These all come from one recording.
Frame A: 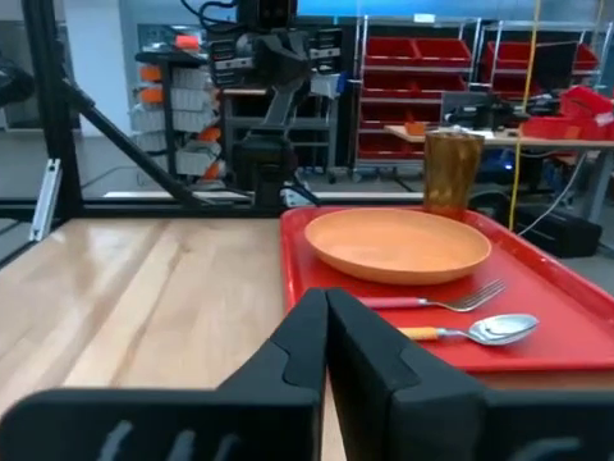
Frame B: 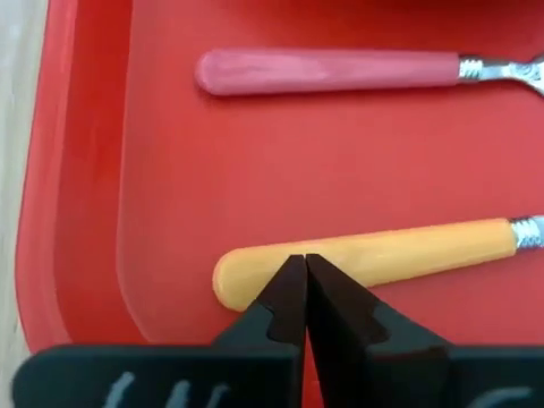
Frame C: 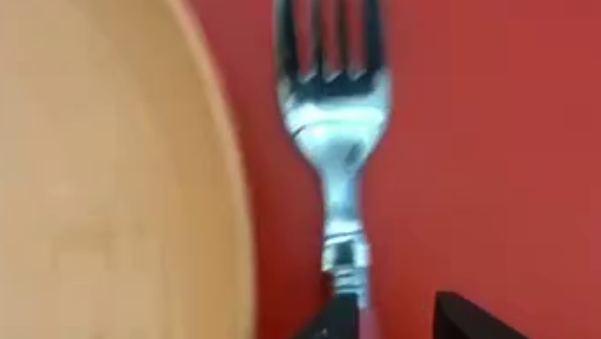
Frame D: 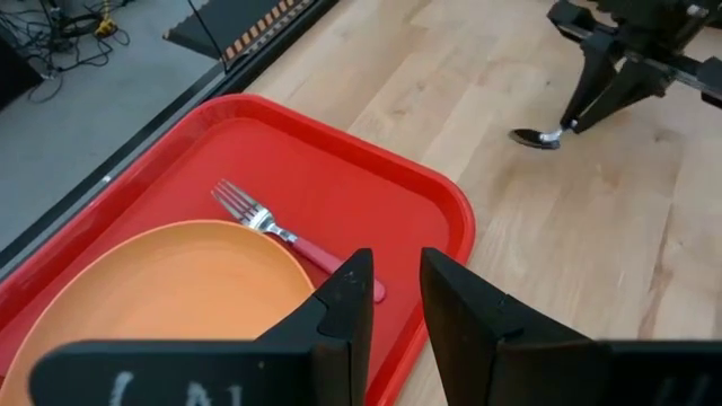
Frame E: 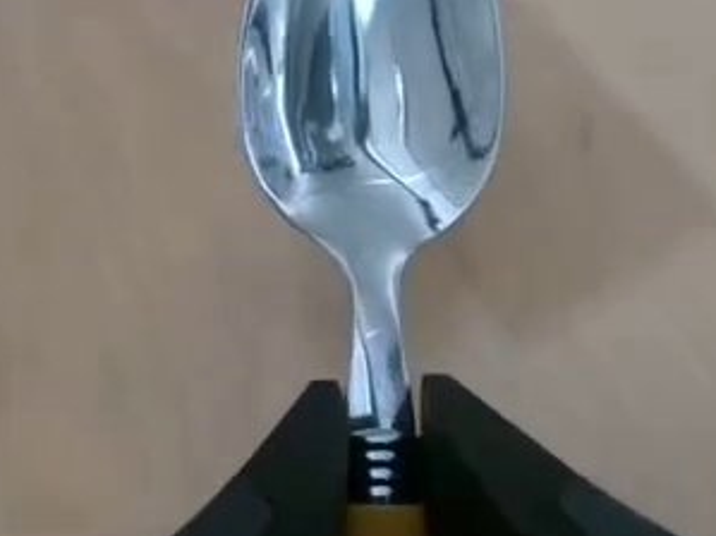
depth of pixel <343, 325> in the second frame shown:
0.07m.
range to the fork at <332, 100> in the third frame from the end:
0.14m.
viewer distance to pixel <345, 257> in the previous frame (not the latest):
0.35m.
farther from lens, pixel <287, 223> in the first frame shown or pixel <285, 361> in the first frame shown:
Pixel <287, 223> in the first frame shown.
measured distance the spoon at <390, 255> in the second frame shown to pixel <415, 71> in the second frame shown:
0.07m.
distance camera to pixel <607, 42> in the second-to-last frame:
0.34m.
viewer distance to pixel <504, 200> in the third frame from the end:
0.14m.
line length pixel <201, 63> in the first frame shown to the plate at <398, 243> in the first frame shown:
2.74m.
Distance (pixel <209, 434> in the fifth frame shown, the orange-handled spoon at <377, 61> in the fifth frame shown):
0.07m.
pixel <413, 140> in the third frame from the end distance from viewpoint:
0.14m.
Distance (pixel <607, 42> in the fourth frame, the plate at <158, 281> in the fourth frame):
0.47m.
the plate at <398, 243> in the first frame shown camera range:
0.61m.
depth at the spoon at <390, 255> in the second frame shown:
0.11m.
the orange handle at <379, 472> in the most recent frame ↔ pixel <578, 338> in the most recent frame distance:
0.06m.
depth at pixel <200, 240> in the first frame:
0.64m.
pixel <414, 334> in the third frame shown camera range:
0.13m.
